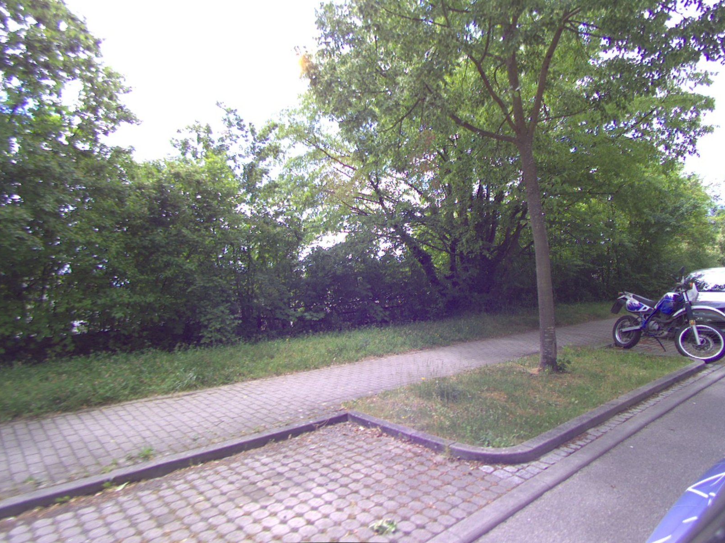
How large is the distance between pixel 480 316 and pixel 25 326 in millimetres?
9977

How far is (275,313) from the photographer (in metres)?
10.9

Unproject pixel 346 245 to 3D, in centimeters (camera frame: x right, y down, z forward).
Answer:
(-43, -65, 1161)

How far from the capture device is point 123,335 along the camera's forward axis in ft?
25.6

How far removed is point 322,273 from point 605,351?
7.87m

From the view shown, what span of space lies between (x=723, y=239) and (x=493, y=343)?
68.6ft

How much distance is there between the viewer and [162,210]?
26.9 ft

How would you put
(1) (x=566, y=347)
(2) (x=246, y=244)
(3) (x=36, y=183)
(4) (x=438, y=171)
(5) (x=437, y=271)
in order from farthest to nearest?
(5) (x=437, y=271) > (2) (x=246, y=244) > (1) (x=566, y=347) > (3) (x=36, y=183) > (4) (x=438, y=171)

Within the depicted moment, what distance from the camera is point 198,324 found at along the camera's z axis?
28.9 feet

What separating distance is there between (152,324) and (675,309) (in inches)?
373

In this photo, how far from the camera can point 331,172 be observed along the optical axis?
48.5ft

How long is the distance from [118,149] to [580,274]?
15793 mm

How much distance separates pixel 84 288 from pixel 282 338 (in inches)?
147

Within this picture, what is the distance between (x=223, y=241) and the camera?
886 centimetres

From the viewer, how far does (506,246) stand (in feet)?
46.6

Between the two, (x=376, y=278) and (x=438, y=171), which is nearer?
(x=438, y=171)

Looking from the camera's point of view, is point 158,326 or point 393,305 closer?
point 158,326

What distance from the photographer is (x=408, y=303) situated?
12.9m

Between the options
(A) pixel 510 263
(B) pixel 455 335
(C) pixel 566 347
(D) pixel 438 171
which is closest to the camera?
(D) pixel 438 171

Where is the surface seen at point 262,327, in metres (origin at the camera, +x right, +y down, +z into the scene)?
(-2.38, 1.29, 10.62)

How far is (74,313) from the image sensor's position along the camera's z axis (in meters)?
7.03

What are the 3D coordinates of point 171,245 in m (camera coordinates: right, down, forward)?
(-3.22, -0.42, 7.44)
